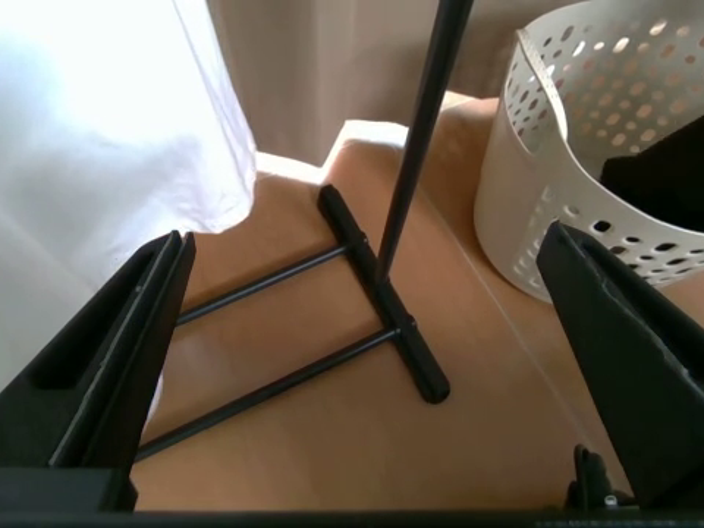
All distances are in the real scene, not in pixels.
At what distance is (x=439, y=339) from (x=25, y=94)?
64.2 centimetres

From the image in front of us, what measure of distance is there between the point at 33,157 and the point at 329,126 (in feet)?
1.76

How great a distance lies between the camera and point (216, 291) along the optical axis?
78.5cm

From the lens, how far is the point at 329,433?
705 mm

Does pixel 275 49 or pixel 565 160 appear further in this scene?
pixel 275 49

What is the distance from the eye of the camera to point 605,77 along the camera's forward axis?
78.9 centimetres

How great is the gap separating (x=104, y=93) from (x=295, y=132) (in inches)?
18.22

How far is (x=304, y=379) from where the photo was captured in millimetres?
725

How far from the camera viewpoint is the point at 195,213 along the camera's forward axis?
479 millimetres

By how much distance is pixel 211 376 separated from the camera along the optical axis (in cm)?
72.1

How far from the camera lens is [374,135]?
94.1 cm

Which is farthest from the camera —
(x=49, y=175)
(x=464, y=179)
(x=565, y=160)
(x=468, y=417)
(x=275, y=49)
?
(x=464, y=179)

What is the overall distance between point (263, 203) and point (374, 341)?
1.062 ft

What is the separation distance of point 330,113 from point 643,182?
0.46m

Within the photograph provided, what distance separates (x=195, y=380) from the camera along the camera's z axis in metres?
0.72

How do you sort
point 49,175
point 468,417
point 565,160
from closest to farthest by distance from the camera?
1. point 49,175
2. point 565,160
3. point 468,417

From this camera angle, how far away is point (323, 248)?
32.97 inches

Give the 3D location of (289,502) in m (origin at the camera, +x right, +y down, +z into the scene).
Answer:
(-0.088, 0.335, 0.668)

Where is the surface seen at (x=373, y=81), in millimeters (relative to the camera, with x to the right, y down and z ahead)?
(35, -309, 814)

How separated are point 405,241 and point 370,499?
42.1 cm

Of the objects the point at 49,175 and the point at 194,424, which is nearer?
the point at 49,175

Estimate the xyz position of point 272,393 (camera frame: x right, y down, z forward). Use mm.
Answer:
(-120, 194, 712)

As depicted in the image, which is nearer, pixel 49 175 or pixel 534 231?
pixel 49 175
